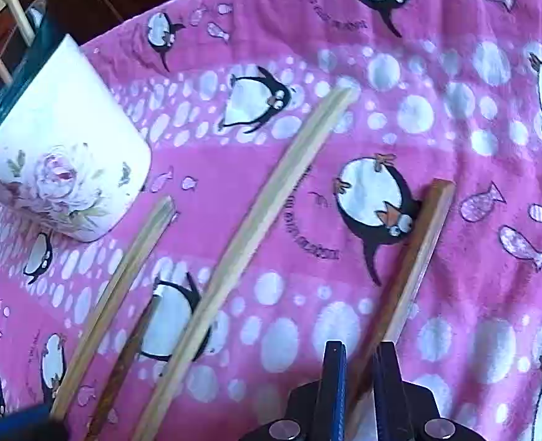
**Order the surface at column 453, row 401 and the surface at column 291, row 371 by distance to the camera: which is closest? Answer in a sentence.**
When the surface at column 453, row 401 and the surface at column 291, row 371 are compared by distance to the camera, the closer is the surface at column 453, row 401.

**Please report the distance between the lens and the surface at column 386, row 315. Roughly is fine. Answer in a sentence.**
The z-distance from the camera to the surface at column 386, row 315 is 0.14 meters.

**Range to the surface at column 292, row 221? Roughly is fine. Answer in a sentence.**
The estimated depth of the surface at column 292, row 221 from the camera is 0.18 meters.

